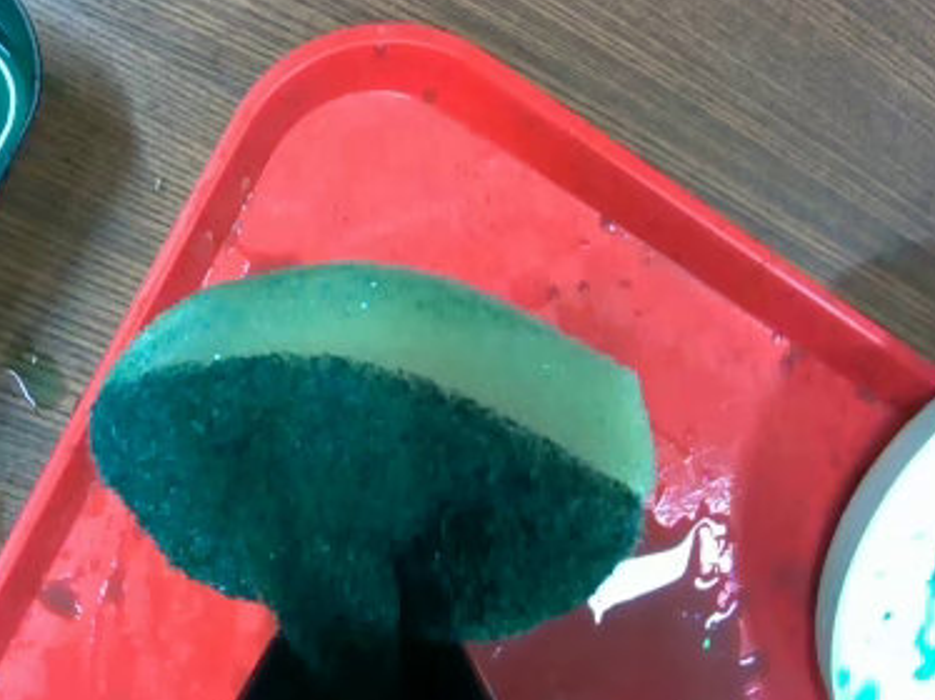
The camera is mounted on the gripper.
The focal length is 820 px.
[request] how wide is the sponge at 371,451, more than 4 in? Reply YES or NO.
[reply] NO
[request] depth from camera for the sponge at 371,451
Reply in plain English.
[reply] In this image, the depth of the sponge at 371,451 is roughly 74 mm.
